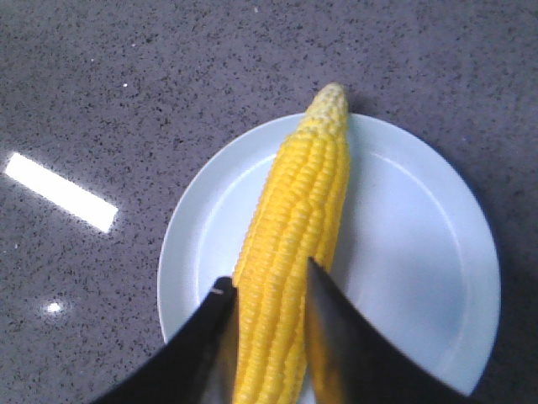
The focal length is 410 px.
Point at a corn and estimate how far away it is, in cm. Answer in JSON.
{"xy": [296, 222], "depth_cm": 20.3}
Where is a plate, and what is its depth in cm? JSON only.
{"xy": [415, 265], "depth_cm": 21.9}
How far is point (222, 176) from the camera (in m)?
0.263
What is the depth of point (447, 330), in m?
0.204
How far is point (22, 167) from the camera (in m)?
0.348
